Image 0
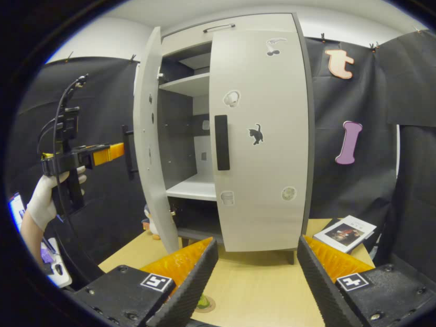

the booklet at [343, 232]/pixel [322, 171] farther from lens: Pixel [322, 171]
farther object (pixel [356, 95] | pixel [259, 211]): Pixel [356, 95]
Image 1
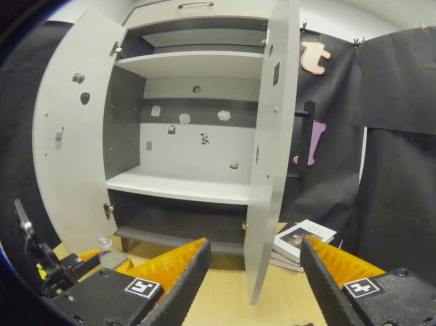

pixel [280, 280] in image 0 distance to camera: 45.4cm
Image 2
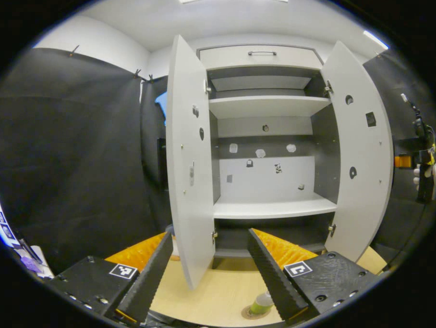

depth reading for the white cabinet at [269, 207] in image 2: 52.7cm
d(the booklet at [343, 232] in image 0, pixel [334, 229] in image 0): 4.6cm
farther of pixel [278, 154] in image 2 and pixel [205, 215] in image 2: Pixel [278, 154] in image 2
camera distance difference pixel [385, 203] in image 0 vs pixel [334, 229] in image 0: 13.4cm
